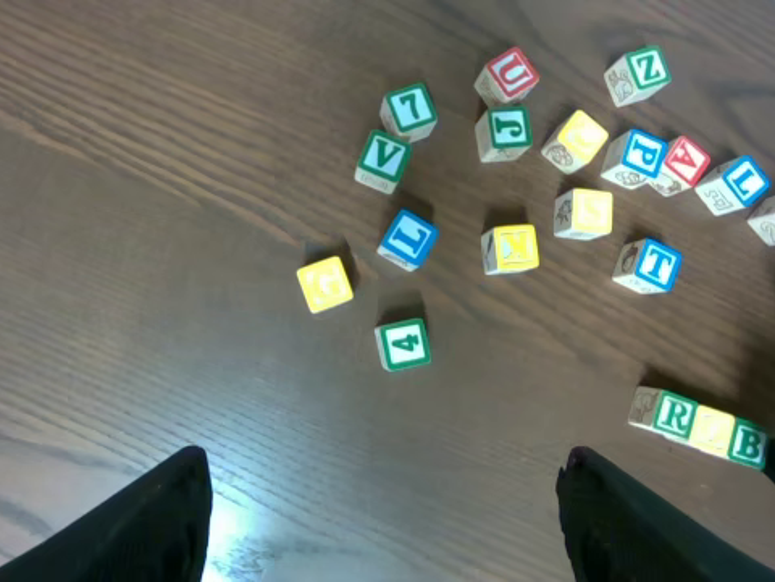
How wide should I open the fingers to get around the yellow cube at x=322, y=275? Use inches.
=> 1.2 inches
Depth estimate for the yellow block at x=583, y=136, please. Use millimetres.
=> 378 millimetres
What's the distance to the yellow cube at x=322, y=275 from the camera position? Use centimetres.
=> 34.7 centimetres
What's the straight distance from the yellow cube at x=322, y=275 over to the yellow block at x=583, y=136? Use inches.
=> 8.4 inches
